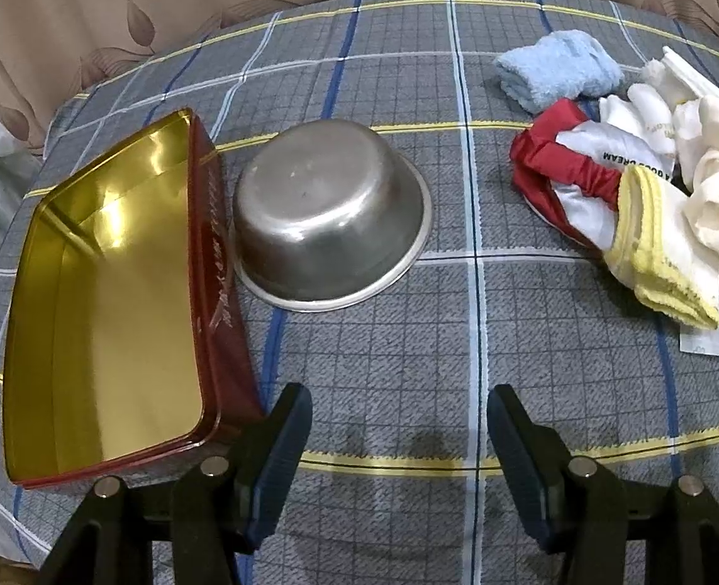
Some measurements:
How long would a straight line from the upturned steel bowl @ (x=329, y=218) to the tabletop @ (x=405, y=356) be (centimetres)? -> 7.6 centimetres
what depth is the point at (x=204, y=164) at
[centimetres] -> 23.0 centimetres
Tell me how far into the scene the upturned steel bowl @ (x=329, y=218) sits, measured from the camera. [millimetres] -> 182 millimetres
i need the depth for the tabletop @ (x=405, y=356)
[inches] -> 7.2 inches
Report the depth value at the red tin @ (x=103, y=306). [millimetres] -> 238 millimetres
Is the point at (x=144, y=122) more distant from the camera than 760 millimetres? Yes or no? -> No
